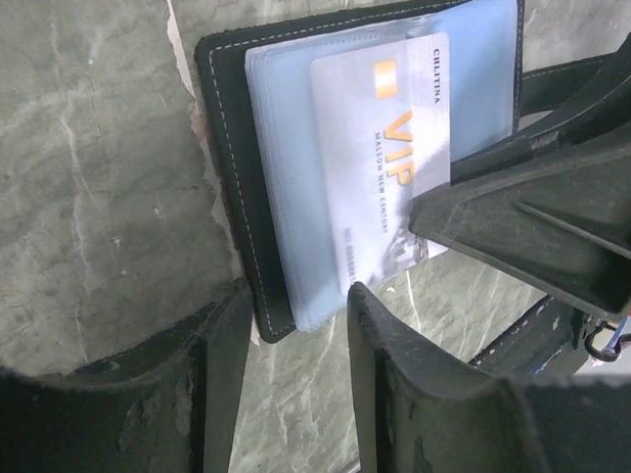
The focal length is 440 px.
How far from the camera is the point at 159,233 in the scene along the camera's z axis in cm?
12.8

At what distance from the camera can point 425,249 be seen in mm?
179

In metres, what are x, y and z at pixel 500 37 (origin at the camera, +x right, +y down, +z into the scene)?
(0.075, -0.081, 0.178)

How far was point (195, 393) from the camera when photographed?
8.0cm

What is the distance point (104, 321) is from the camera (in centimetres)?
12.6

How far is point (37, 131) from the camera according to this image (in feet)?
0.334

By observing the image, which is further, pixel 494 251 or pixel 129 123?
pixel 494 251

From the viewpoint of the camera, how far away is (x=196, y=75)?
12.0cm

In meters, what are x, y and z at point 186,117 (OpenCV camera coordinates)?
(-0.036, -0.033, 0.122)

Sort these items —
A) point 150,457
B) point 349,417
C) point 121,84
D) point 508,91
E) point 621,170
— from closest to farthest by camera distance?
point 150,457 → point 121,84 → point 621,170 → point 508,91 → point 349,417

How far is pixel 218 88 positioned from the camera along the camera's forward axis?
0.120m

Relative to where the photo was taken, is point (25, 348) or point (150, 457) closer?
point (150, 457)

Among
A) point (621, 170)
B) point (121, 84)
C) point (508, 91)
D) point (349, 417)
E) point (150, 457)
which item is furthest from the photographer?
point (349, 417)

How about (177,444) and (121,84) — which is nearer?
(177,444)

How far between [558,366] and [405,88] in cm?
33.3

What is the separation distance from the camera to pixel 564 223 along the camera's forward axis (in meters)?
0.148

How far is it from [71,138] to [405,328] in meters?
0.092

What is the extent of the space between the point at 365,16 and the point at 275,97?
4.8cm

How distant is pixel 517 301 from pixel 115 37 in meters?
0.280

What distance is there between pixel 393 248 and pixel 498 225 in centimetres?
3.9

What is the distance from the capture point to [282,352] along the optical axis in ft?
0.568

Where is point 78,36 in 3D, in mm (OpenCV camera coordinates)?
(-55, -46, 101)
